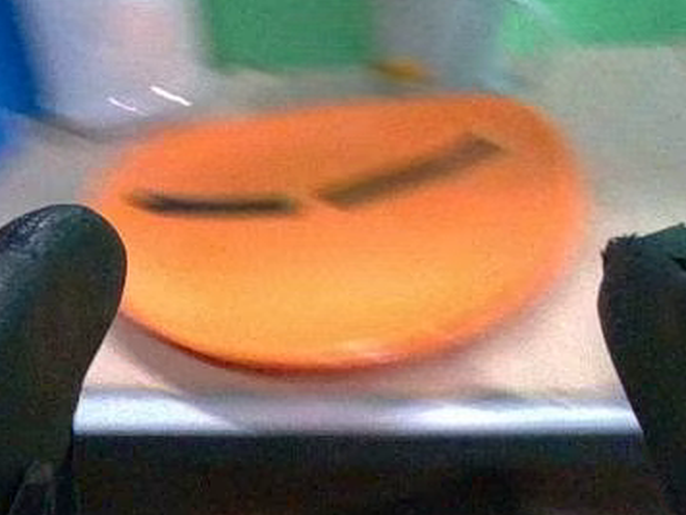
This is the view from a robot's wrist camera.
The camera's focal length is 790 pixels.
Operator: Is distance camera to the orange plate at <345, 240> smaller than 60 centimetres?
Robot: yep
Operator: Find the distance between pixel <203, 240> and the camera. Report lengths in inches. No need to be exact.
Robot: about 14 inches
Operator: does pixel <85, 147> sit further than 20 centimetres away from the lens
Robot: yep
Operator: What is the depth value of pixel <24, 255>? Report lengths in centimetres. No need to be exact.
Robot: about 8 centimetres
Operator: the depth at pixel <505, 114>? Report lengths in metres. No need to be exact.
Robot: about 0.42 metres
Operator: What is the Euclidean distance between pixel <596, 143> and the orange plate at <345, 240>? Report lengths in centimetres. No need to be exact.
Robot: about 16 centimetres
